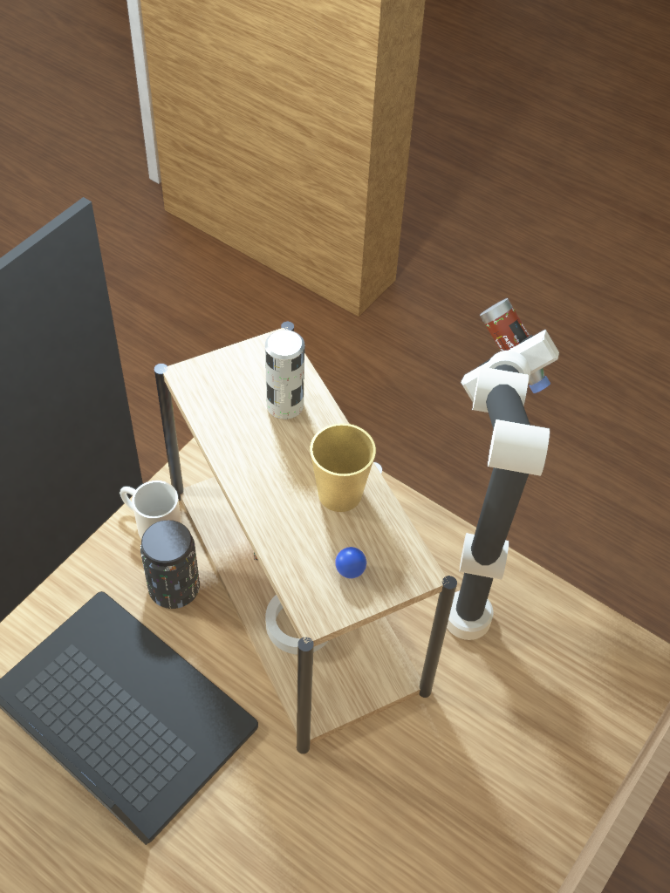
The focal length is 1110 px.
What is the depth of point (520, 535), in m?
2.59
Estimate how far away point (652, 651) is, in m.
1.73
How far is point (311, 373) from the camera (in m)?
1.62
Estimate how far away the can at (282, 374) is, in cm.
148.0
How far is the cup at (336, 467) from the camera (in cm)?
148.4
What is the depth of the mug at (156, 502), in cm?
187.5
